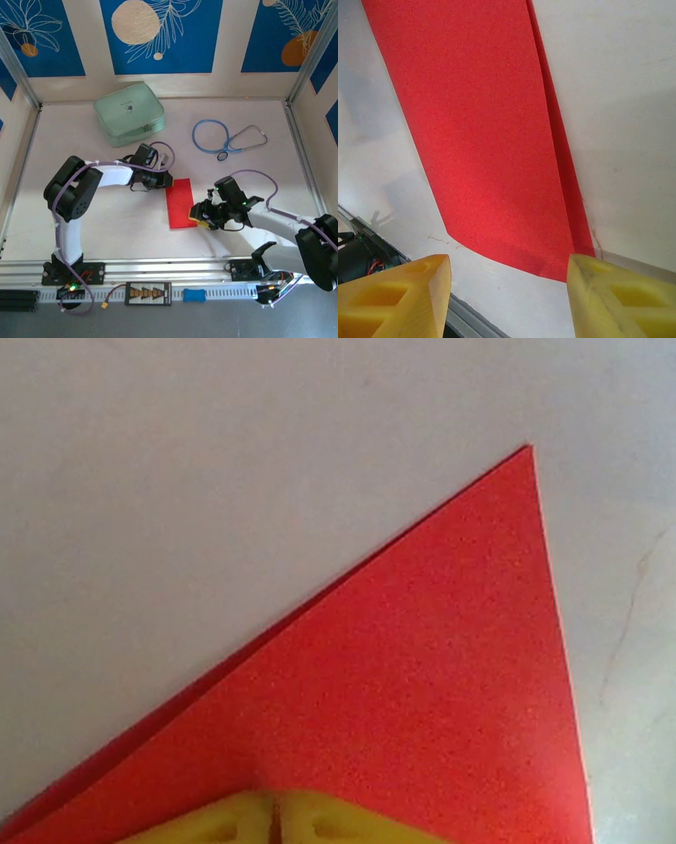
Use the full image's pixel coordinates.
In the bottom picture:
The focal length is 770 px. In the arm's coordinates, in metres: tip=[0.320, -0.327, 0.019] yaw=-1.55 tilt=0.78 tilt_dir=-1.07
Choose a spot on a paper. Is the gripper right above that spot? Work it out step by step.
Paper: pixel (414, 682)
Going straight down, the gripper lands at: (266, 824)
Offset right in the picture: about 0.028 m
Offset up in the picture: about 0.012 m
Picture right, in the arm's axes = (cos(yaw), sin(yaw)) = (cos(-1.55), sin(-1.55)) = (0.021, -1.000)
Picture up, in the arm's axes = (-sin(yaw), cos(yaw)) = (1.000, 0.021)
Move = offset right * picture right + offset up * picture up = 0.028 * (0.021, -1.000) + 0.012 * (1.000, 0.021) = (0.013, -0.028) m
Goal = tip + move = (0.320, -0.327) + (0.013, -0.028) = (0.333, -0.355) m
Distance to move = sqrt(0.013^2 + (-0.028)^2) = 0.031 m
Lined up (within 0.02 m)? 0.031 >= 0.02, so no
